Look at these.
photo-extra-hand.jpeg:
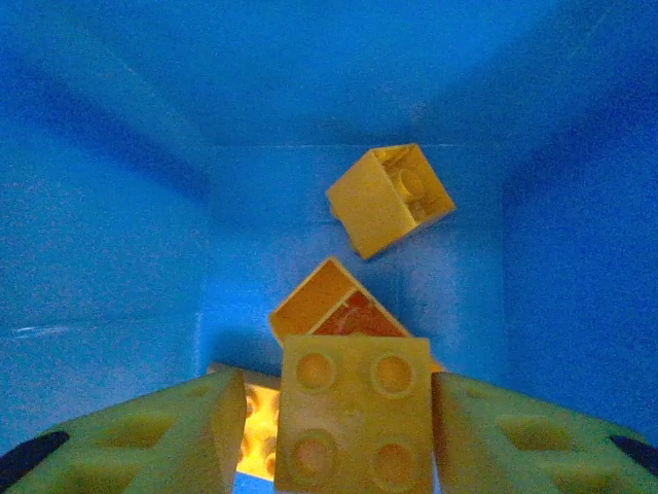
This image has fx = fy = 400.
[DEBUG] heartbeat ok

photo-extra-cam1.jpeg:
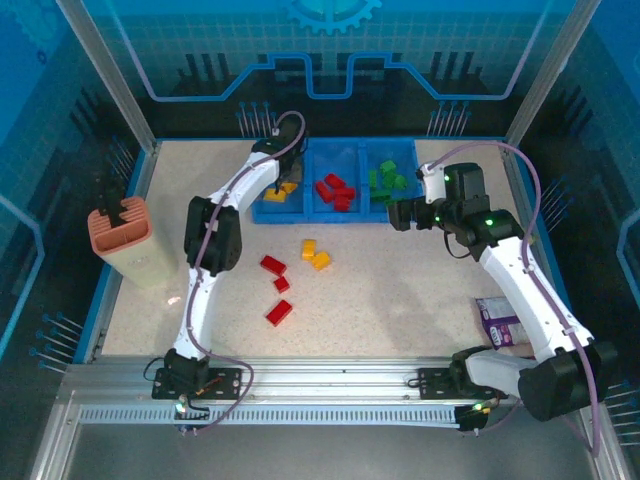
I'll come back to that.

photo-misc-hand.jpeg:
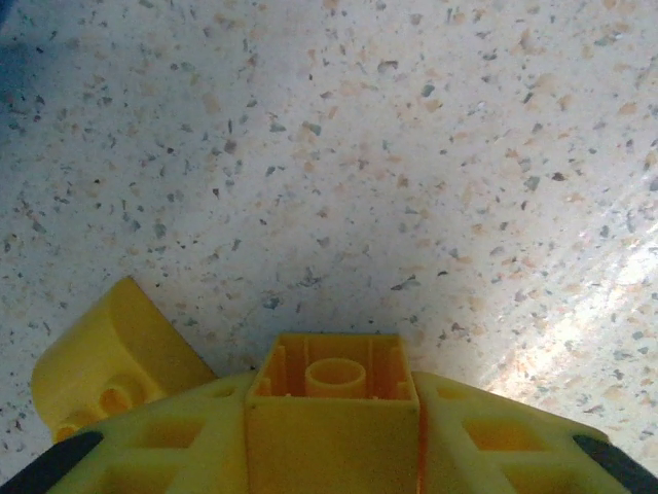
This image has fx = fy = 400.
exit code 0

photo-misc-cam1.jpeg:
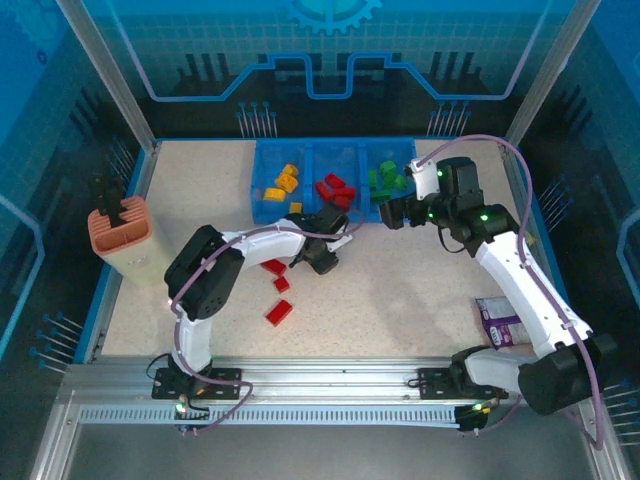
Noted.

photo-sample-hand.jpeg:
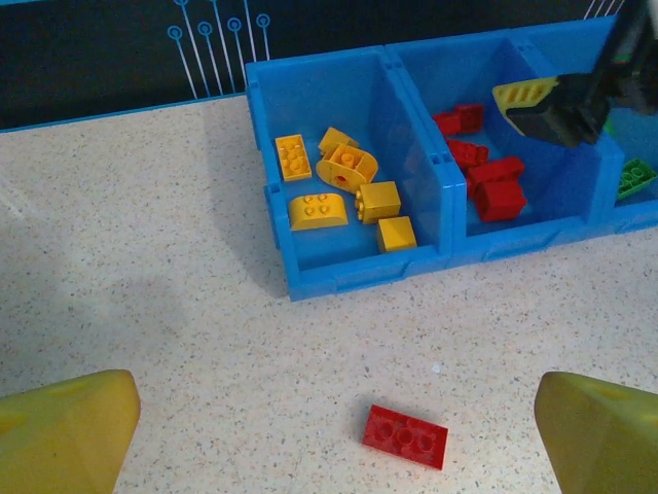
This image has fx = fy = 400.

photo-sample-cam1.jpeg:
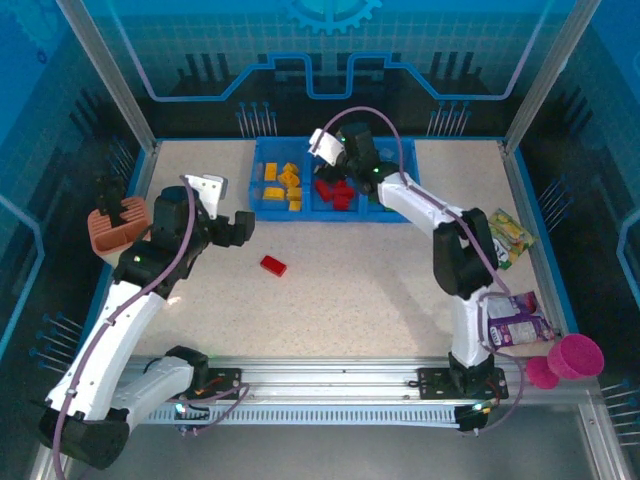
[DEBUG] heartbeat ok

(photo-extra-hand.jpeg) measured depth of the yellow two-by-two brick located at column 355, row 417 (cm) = 8.1
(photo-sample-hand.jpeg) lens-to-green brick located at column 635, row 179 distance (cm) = 45.8
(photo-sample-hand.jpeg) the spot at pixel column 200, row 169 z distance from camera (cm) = 49.0
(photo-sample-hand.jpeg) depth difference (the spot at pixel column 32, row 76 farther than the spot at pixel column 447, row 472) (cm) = 17.3
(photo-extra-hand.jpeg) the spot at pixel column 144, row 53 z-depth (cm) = 10.9
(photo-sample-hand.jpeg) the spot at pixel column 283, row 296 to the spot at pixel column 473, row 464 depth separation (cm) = 7.7
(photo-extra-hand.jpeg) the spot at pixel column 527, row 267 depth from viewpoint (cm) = 13.9
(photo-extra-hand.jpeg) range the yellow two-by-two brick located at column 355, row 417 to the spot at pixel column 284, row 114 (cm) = 10.6
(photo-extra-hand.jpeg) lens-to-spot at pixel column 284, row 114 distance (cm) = 14.5
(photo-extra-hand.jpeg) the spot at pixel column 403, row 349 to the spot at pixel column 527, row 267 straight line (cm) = 7.7
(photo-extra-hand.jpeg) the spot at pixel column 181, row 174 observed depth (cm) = 15.1
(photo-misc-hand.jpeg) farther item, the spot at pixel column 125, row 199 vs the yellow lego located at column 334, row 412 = spot at pixel column 125, row 199
